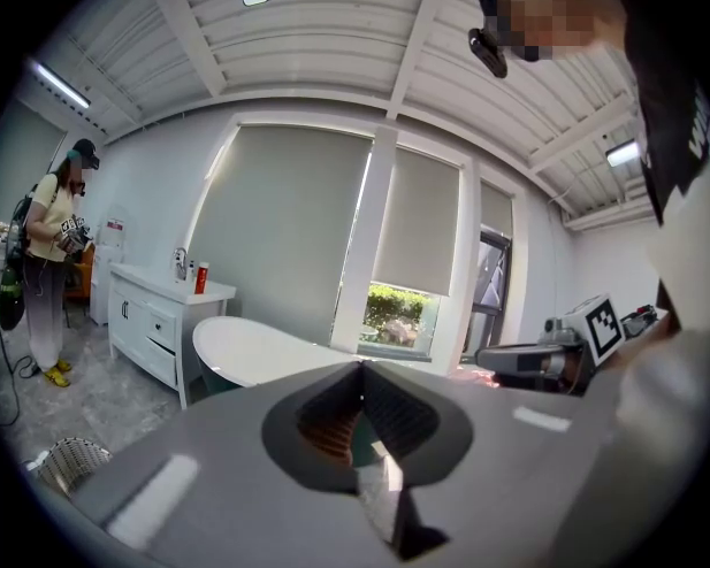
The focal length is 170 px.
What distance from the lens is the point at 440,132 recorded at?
4.152 feet

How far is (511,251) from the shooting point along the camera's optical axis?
1.607m

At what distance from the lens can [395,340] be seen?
1656 millimetres

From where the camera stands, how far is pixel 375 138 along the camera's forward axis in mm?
1303

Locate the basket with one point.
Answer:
[70,460]

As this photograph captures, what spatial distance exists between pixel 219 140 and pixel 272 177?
2.655ft

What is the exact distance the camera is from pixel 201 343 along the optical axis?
0.586 m

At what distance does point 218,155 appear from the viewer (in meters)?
1.236

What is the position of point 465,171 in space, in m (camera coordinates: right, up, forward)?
(1.151, 1.164, 1.412)

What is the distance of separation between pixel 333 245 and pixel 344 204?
386 millimetres

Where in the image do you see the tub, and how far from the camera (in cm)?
(250, 347), 102.6 cm

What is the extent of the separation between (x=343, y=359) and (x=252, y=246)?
1.172 meters

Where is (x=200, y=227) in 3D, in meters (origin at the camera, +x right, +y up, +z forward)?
(-1.460, 0.528, 1.265)

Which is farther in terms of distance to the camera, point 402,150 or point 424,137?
point 402,150

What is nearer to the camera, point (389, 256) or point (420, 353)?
point (389, 256)

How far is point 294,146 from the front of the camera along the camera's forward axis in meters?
1.359

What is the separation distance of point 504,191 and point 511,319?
1.501m

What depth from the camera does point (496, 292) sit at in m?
1.710

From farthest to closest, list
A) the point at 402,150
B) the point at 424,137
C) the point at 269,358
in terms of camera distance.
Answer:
1. the point at 402,150
2. the point at 424,137
3. the point at 269,358
